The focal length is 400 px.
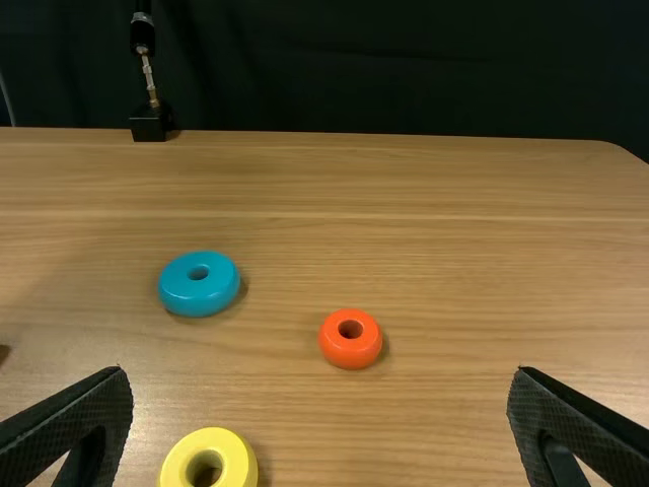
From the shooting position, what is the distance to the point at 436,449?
0.734 ft

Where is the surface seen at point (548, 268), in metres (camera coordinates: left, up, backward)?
(-0.211, -0.021, -0.358)

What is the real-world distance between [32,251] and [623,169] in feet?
2.32

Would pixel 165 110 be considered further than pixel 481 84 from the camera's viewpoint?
No

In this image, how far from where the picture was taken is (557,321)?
1.003ft

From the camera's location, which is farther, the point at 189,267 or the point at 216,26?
the point at 216,26

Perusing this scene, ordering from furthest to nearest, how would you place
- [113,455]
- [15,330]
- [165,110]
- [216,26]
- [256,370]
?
[216,26] > [165,110] > [15,330] > [256,370] > [113,455]

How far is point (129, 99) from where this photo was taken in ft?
2.25

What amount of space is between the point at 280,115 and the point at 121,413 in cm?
66.8

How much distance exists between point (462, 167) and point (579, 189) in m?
0.14

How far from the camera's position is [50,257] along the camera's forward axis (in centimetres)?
35.2

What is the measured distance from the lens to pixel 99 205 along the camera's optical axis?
16.65 inches

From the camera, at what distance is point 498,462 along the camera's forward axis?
219 millimetres

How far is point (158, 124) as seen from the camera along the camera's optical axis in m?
0.55

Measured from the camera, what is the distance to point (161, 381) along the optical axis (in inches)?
10.01

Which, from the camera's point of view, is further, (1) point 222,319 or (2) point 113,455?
(1) point 222,319

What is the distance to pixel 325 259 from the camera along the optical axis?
14.15 inches

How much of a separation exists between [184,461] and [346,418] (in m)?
0.09

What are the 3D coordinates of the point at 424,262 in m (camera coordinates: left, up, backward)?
(-0.097, -0.015, -0.359)

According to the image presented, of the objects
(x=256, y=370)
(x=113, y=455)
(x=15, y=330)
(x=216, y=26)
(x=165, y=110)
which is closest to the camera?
(x=113, y=455)

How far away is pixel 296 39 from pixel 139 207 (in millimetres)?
392

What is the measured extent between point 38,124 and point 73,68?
0.465ft

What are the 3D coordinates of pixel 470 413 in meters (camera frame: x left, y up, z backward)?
(-0.094, -0.104, -0.242)
